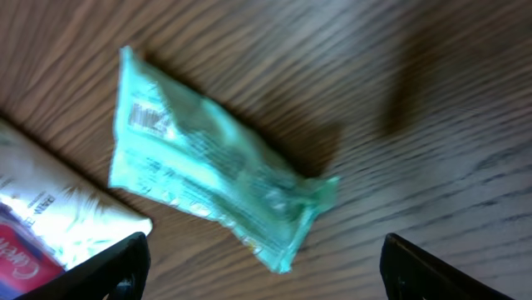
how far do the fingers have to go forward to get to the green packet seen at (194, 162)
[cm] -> Something like 4 cm.
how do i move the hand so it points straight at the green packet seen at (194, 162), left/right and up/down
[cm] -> I'd say 3 cm left and 1 cm up.
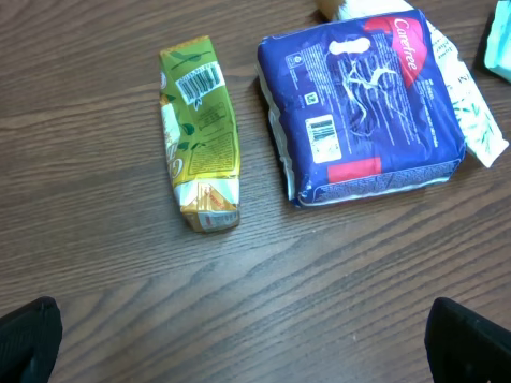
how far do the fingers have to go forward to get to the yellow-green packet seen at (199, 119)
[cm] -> Something like 18 cm.
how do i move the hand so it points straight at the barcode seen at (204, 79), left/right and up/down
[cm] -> I'd say 2 cm left and 4 cm up.
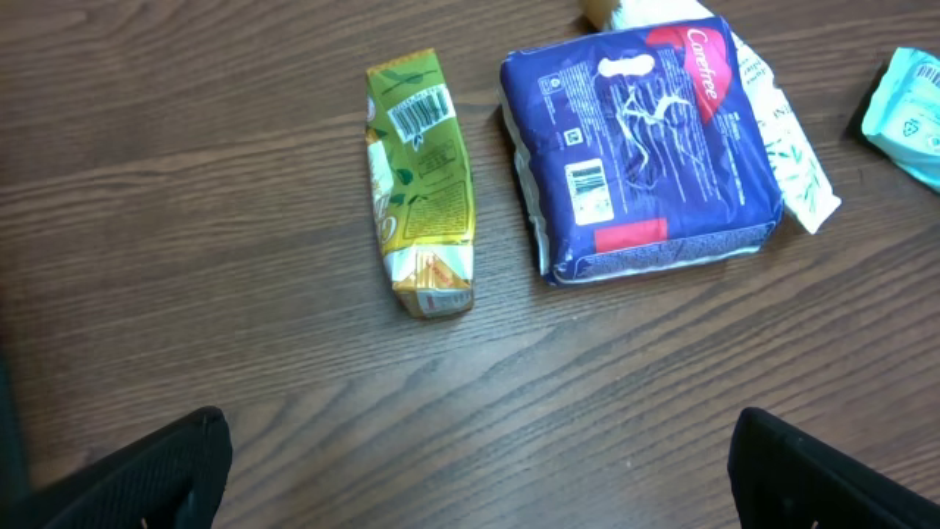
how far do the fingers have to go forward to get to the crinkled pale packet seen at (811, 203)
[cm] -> Something like 19 cm.
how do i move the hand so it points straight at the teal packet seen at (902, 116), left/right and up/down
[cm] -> I'd say 28 cm right and 2 cm up.
